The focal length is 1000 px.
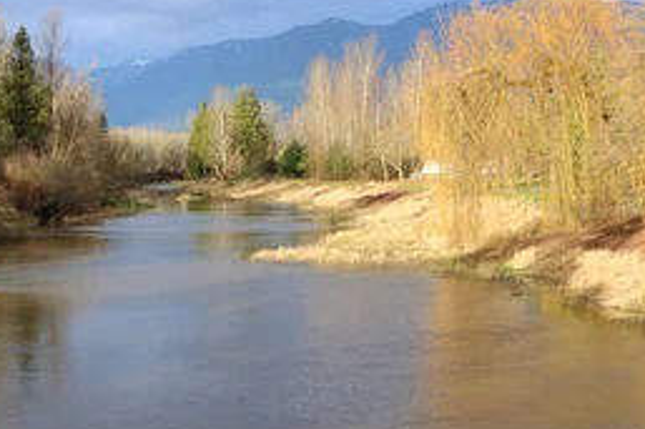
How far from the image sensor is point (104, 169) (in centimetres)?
7413

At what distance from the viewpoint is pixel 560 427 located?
43.8ft

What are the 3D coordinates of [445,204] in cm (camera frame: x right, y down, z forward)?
(389, -37, 3282)

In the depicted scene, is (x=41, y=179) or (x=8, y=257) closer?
(x=8, y=257)

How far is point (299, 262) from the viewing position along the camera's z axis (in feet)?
109

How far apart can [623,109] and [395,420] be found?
16.9 meters

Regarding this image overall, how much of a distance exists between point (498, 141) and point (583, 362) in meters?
14.1

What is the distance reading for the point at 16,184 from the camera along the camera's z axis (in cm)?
4917

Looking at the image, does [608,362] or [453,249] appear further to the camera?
[453,249]

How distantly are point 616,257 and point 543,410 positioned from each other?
13004mm

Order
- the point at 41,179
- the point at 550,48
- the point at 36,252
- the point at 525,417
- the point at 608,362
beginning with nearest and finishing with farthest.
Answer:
the point at 525,417 → the point at 608,362 → the point at 550,48 → the point at 36,252 → the point at 41,179

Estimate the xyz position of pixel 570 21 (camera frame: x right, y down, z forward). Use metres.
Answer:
(7.34, -5.79, 30.28)

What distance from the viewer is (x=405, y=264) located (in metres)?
32.4

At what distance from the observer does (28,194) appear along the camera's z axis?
49.8 meters

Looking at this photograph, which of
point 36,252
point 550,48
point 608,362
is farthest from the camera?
point 36,252

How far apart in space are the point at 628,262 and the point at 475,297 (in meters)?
3.83

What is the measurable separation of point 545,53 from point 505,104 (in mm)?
1901

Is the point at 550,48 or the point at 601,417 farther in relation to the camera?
the point at 550,48

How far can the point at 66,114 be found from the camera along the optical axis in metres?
70.8

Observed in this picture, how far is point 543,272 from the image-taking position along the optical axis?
28.8m

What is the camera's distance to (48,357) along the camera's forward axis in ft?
56.2

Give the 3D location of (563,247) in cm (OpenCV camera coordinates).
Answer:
(678, 86, 2953)

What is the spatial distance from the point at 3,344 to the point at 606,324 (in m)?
12.2
